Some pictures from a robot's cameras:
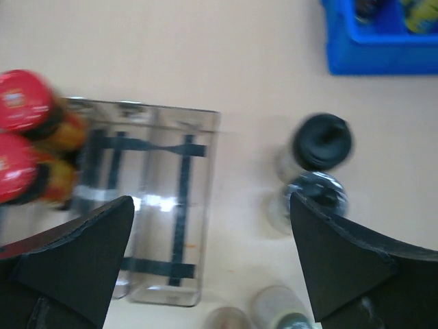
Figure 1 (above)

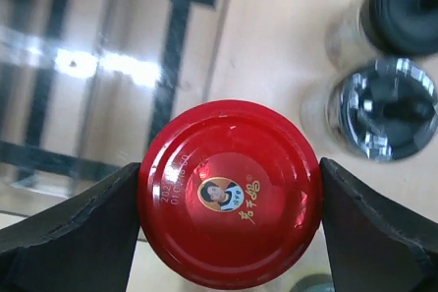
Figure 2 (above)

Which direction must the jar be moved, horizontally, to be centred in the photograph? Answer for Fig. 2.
left
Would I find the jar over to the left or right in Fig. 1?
left
